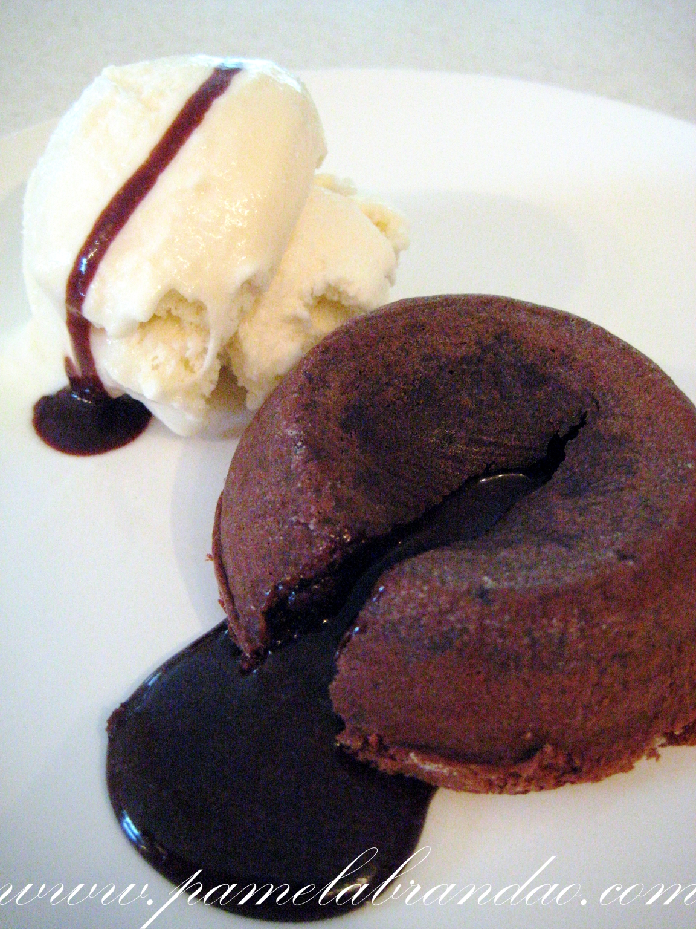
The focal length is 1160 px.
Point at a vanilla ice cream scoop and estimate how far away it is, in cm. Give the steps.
Position in the image: (200, 237)
Endpoints: (91, 86), (289, 368)
Apparent size = √((289 − 91)² + (368 − 86)²) = 345 px
Real size ≈ 5.5 cm
Distance = focal length × real size ÷ apparent size = 1160 × 5.5 ÷ 345 = 18.5 cm
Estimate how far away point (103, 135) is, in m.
0.185
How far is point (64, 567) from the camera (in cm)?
18.3
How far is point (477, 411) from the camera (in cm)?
17.2
